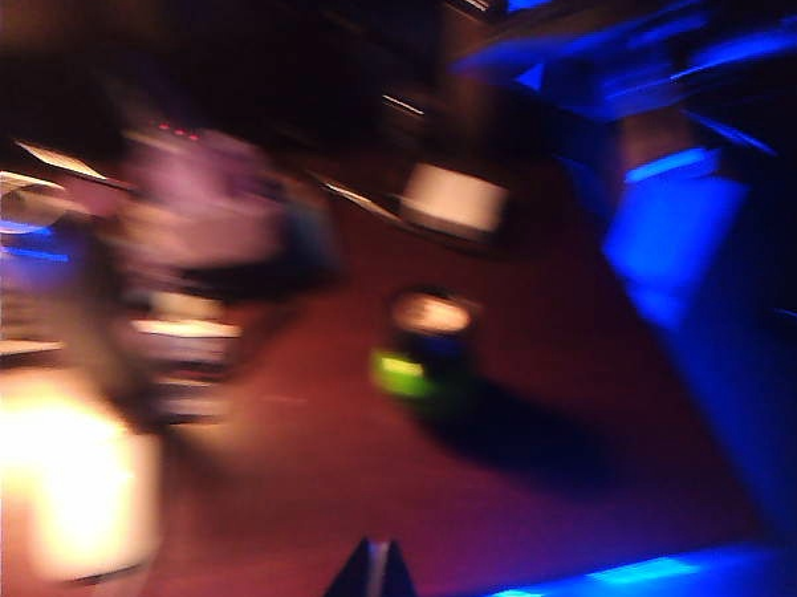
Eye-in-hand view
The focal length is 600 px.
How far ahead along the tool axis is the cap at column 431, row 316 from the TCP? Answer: 34.2 centimeters
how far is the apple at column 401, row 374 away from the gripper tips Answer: 39.4 centimeters
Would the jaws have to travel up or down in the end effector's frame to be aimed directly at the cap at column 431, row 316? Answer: down
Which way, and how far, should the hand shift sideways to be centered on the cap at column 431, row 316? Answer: 0.3 centimeters right
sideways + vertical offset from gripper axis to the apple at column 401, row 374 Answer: 2.2 centimeters left and 20.4 centimeters down
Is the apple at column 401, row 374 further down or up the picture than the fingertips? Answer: up
